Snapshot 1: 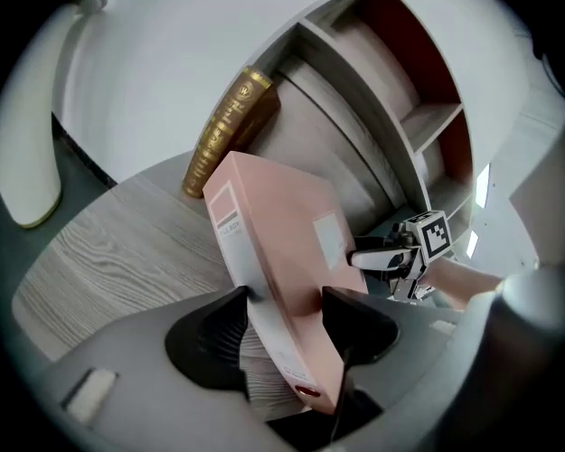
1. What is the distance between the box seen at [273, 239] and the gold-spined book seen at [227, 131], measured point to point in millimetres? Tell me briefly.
Roughly 174 mm.
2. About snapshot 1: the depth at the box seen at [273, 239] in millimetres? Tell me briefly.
Depth: 87 mm.
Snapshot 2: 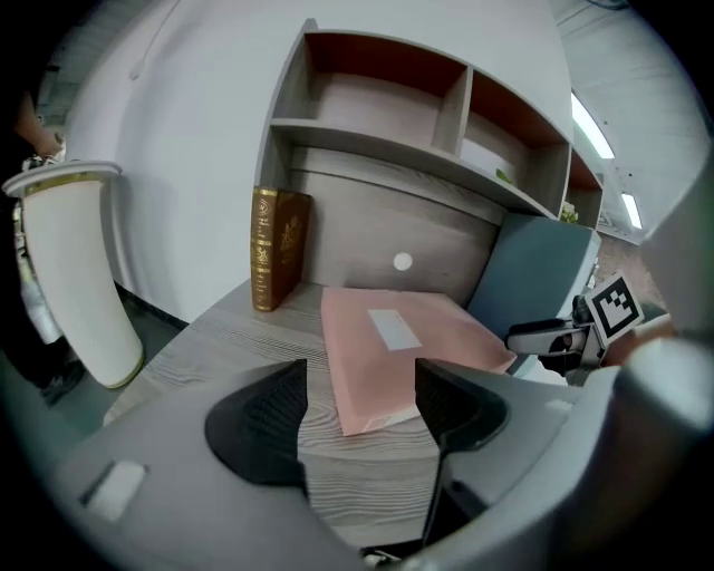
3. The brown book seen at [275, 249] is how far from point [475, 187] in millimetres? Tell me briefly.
The distance is about 417 mm.
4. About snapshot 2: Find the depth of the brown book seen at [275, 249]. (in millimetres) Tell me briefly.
That's 260 mm.
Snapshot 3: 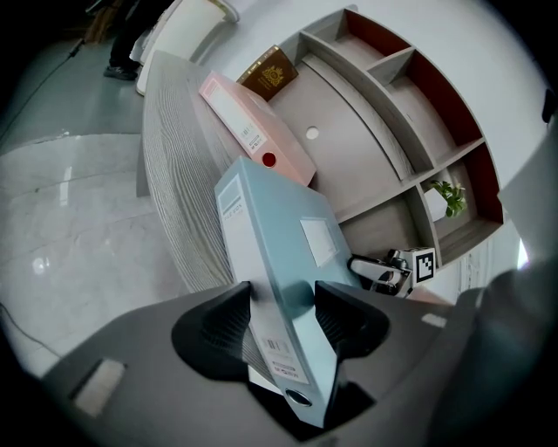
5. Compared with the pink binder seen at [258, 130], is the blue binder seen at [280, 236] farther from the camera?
nope
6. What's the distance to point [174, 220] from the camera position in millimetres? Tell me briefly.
Estimated at 101 mm.
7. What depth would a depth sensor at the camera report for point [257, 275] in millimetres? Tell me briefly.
About 89 mm.
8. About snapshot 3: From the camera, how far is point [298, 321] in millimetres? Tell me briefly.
It's roughly 77 mm from the lens.
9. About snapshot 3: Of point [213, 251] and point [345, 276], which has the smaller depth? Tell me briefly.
I'd say point [213, 251].
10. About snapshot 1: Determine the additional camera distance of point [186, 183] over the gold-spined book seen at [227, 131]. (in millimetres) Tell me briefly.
It's 46 mm deeper.
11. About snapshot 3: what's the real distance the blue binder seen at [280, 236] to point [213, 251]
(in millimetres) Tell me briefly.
Somewhere around 70 mm.
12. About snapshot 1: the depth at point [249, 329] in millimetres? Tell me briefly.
About 157 mm from the camera.
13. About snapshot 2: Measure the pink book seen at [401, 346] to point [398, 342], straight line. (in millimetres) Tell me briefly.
6 mm or so.
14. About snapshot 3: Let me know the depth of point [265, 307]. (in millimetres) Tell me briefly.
About 82 mm.
